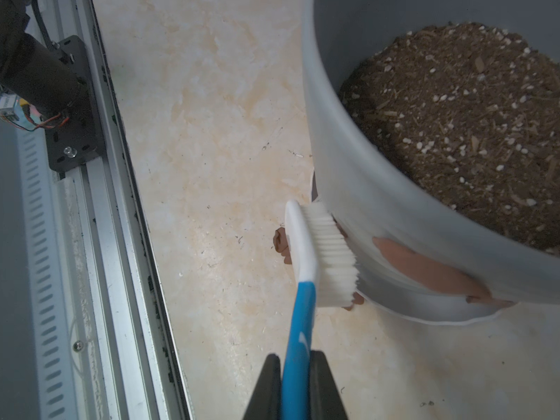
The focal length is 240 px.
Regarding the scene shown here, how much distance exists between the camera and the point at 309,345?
0.079m

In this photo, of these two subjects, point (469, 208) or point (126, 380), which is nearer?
point (469, 208)

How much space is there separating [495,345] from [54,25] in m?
0.693

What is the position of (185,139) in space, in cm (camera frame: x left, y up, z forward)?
(11.7, 8.0, 30.2)

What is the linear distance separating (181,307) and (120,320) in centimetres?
6.8

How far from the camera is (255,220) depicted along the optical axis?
255 millimetres

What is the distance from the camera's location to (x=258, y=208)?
0.258m

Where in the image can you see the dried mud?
(427, 268)

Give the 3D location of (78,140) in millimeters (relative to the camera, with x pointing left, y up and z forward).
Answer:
(257, 82, 319)

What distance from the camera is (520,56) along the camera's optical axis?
0.491 feet

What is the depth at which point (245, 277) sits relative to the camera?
9.44 inches

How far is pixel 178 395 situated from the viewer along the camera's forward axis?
0.727ft

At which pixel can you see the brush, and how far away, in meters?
[325, 251], 0.114 meters

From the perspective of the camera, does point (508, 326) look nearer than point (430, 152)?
No

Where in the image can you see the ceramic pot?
(376, 189)

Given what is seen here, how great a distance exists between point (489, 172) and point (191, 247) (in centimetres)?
26.0

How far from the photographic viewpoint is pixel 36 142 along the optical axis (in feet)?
1.117

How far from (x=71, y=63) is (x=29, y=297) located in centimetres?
29.8

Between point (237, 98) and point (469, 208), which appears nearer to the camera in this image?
point (469, 208)

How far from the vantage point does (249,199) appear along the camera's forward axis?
26.3cm
